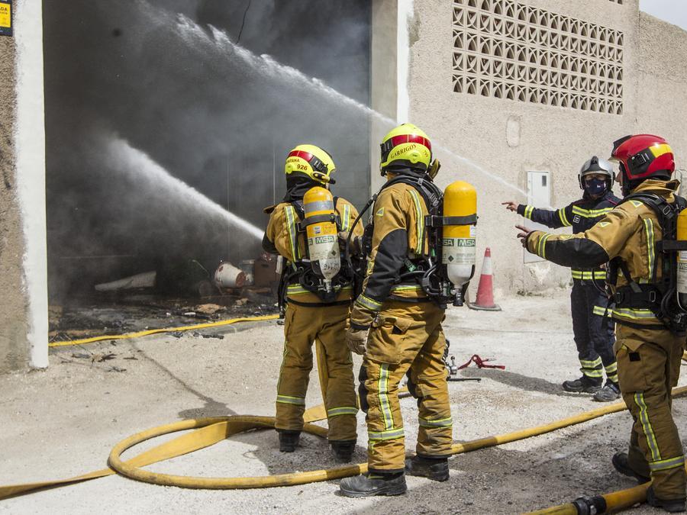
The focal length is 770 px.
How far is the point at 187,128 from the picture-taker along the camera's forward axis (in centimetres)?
1261

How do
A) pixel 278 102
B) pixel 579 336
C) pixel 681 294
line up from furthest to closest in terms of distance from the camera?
pixel 278 102 > pixel 579 336 > pixel 681 294

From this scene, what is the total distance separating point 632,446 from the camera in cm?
397

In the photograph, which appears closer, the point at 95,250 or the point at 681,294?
the point at 681,294

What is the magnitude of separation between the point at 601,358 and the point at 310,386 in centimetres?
235

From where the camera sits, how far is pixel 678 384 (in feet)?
19.8

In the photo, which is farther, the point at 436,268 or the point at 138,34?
the point at 138,34

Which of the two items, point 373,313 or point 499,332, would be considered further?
point 499,332

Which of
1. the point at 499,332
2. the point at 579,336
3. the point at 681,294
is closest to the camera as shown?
the point at 681,294

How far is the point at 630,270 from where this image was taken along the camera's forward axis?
12.3 ft

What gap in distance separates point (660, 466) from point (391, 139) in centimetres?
212

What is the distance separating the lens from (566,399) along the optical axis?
5784 millimetres

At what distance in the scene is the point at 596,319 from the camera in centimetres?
571

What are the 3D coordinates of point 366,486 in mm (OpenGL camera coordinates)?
(117, -1141, -3851)

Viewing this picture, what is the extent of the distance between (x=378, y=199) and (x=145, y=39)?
9.09 m

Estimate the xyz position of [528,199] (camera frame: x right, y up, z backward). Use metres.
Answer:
(2.62, 0.82, -10.83)

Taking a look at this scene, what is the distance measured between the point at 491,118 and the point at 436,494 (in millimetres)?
7152

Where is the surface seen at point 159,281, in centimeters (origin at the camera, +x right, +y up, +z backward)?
(-268, -36, -1144)

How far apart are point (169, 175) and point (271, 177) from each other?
1665mm

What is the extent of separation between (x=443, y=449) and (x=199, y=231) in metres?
9.11

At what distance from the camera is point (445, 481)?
4.09 metres

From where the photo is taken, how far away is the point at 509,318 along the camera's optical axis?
9338 millimetres

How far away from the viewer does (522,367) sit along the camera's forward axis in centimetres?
685
